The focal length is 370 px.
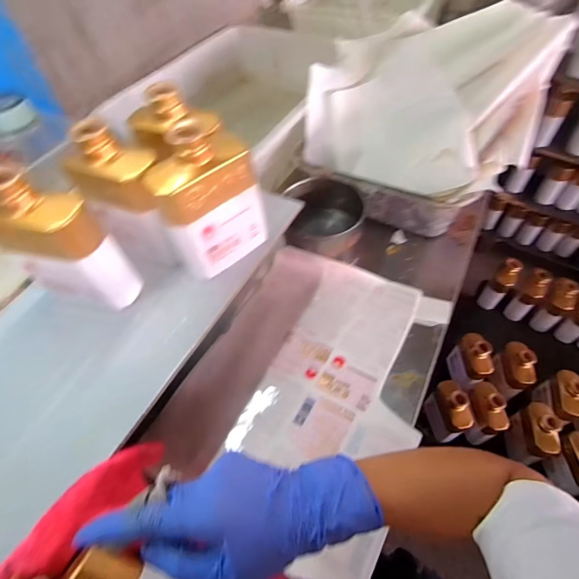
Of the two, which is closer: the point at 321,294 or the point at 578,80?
the point at 321,294

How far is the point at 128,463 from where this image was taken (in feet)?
1.169

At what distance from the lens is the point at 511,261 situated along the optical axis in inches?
39.53

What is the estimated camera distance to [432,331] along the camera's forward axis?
51.3 cm

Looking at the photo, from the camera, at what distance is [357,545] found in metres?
0.373

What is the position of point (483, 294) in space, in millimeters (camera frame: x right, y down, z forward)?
(589, 17, 1090)

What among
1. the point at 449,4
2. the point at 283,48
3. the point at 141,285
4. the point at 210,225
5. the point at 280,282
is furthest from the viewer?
the point at 449,4

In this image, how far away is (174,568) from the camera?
22.0cm

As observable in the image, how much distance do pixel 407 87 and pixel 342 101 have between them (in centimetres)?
11.9

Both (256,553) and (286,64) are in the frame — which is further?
(286,64)

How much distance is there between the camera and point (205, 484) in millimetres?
236

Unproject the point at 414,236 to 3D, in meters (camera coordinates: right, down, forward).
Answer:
(0.215, -0.090, 0.622)

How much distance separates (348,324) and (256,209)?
21.4cm

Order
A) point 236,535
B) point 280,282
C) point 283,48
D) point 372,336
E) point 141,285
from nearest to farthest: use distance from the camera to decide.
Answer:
point 236,535, point 141,285, point 372,336, point 280,282, point 283,48

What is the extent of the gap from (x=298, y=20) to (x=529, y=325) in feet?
3.644

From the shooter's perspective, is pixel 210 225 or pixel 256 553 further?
pixel 210 225

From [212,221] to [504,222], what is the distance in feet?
3.933

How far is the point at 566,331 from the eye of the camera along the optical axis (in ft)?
3.286

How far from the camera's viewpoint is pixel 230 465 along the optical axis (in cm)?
25.9

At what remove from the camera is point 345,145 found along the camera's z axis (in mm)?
689

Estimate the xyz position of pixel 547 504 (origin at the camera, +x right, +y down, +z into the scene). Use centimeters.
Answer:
(18.8, 15.7, 25.5)

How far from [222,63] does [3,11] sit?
42.3cm

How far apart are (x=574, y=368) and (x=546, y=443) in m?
0.406
